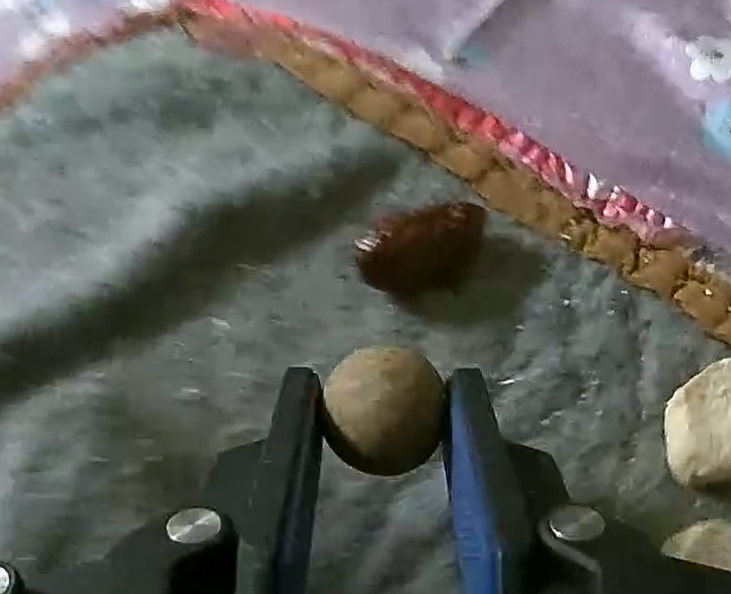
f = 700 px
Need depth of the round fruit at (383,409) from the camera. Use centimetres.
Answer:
11.1 cm
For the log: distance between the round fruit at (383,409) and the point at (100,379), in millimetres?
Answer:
79 mm
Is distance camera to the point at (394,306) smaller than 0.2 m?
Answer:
yes
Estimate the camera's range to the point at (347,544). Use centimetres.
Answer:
13.6 cm
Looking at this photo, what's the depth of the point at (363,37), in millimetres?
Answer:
223 mm
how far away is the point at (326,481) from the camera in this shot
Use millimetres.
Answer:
143 mm
